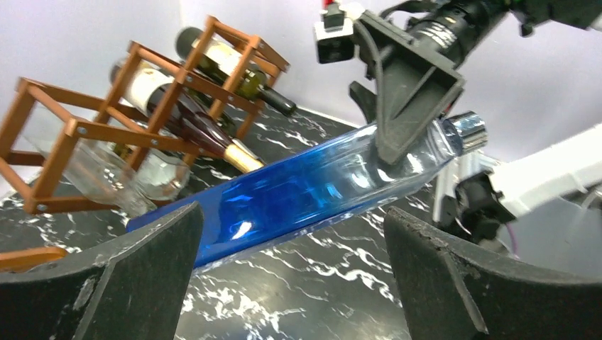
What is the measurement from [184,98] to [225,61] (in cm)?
12.5

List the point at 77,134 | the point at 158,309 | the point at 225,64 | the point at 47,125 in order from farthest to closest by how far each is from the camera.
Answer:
1. the point at 225,64
2. the point at 47,125
3. the point at 77,134
4. the point at 158,309

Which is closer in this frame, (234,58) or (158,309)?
(158,309)

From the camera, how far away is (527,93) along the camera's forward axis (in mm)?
621

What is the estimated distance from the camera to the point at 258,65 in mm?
586

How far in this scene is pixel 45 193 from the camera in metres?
0.352

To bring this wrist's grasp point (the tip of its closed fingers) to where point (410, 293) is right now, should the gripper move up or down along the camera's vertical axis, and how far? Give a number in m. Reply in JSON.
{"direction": "down", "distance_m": 0.027}

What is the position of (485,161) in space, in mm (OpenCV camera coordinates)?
(457, -27, 730)

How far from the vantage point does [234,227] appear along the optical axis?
0.230 metres

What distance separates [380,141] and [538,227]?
582 millimetres

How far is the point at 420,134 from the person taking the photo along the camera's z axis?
22.3cm

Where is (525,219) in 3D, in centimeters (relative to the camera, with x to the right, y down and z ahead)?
(46.8, 9.4, 61.6)

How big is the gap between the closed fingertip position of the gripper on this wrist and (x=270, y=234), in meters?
0.083

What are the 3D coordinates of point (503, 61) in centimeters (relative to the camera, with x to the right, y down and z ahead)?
(41.1, -22.1, 59.9)

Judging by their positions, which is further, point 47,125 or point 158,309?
point 47,125

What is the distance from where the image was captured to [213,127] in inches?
18.89

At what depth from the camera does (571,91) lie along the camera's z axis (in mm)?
590

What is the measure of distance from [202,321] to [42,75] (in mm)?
518

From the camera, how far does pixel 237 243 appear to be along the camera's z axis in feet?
0.747

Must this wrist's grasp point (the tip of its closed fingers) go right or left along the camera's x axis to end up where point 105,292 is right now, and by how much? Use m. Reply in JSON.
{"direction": "left", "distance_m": 0.045}

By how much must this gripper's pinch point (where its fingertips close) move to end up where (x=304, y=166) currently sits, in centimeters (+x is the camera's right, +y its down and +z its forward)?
(0.9, -2.2, 8.8)

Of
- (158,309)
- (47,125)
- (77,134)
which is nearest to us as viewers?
(158,309)

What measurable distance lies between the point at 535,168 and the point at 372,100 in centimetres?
28.2

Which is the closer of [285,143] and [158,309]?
[158,309]

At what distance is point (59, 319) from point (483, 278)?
3.57 inches

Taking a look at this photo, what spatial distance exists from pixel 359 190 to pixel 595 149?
361 mm

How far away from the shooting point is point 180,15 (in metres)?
0.810
